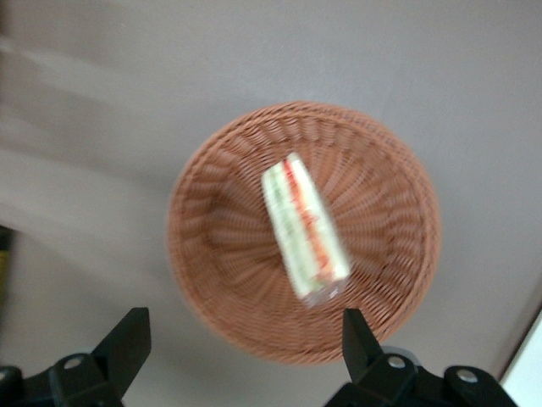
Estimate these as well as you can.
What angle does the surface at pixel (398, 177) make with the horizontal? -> about 62°
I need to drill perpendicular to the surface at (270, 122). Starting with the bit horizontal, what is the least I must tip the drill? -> about 28°
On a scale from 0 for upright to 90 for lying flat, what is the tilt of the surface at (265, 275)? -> about 87°
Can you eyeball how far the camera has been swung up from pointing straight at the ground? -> about 11°
